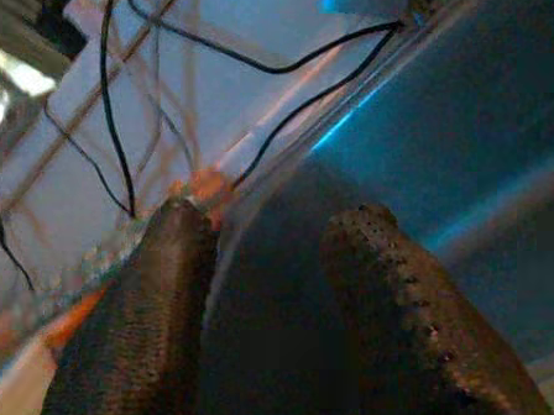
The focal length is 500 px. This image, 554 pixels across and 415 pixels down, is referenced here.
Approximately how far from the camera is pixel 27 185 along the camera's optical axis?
2.003 feet

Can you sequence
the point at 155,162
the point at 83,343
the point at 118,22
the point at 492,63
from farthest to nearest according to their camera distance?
the point at 155,162, the point at 118,22, the point at 492,63, the point at 83,343

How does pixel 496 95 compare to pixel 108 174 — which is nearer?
pixel 496 95

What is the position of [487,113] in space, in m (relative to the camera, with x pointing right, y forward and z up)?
(0.176, 0.419, 0.080)

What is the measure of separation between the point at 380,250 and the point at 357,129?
1.231 ft

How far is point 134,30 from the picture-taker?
1.635 feet

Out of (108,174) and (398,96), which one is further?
(108,174)

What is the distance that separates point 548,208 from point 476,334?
1.283 ft

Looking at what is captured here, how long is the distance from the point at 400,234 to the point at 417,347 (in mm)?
27

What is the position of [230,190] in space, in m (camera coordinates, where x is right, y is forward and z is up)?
(-0.050, 0.521, 0.018)

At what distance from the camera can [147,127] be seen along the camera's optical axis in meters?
0.558

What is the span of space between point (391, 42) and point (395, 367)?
17.84 inches

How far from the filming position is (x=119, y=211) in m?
0.610

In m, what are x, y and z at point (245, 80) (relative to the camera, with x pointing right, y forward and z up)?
(-0.035, 0.529, 0.139)

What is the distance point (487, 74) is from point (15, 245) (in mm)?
618

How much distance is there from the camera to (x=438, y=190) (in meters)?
0.448

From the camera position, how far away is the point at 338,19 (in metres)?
0.477

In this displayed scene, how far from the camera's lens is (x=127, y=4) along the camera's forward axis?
481 mm

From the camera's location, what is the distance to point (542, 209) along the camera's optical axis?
0.413 m

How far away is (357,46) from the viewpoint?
484 millimetres

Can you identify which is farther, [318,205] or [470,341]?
[318,205]

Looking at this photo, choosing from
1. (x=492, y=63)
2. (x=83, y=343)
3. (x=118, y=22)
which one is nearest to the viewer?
(x=83, y=343)

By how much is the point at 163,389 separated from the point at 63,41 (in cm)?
61.7
